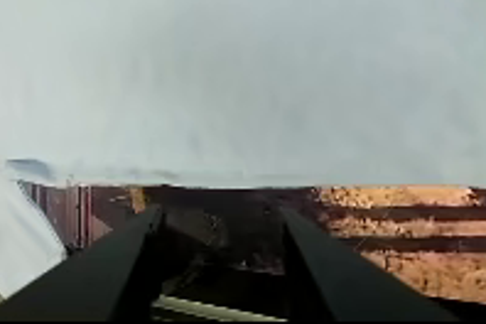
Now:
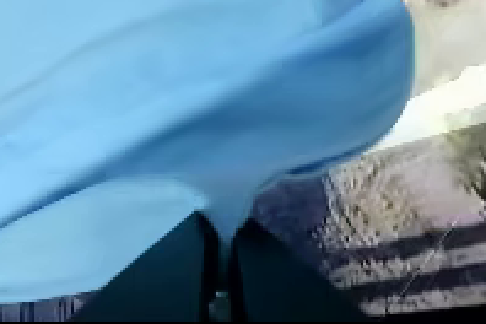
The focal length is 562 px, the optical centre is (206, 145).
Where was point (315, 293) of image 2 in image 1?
on the gripper
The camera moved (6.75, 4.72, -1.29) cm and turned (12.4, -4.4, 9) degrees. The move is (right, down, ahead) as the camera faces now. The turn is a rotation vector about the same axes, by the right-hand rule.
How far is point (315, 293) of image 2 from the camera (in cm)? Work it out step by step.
Same point in image 1: it moves with the camera, so can't triangulate
Depth ≈ 13.6 cm
